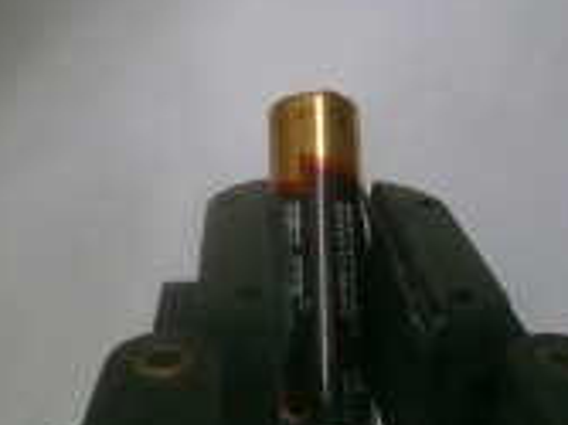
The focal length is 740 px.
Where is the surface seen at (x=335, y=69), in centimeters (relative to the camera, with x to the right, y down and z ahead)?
(1.2, -3.4, 17.7)

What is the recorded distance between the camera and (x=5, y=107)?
154 millimetres

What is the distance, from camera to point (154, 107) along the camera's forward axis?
0.162 m

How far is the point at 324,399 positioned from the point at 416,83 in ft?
0.365

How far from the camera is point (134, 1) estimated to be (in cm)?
16.9

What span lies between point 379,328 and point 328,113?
0.027 metres

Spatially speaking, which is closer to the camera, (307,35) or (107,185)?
(107,185)

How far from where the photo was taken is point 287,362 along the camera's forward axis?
0.090 m

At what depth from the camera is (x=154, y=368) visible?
2.74 inches

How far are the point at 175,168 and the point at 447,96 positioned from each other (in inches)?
2.77

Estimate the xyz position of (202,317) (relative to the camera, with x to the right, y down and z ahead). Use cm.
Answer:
(-0.8, 1.1, 7.5)

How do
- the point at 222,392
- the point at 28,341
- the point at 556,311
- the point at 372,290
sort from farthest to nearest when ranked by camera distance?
the point at 556,311 → the point at 28,341 → the point at 372,290 → the point at 222,392

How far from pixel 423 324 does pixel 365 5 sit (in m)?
0.126

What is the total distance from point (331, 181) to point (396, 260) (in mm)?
13

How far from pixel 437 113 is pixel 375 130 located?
0.017 metres

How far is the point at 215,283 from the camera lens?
79 millimetres

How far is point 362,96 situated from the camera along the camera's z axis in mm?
177

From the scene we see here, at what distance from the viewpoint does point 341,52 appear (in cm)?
17.9

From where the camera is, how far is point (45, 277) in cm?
14.5

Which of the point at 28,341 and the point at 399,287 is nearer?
the point at 399,287

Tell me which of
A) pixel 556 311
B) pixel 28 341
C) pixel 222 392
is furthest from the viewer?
pixel 556 311

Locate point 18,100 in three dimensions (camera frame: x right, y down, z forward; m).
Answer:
(-0.057, -0.024, 0.155)
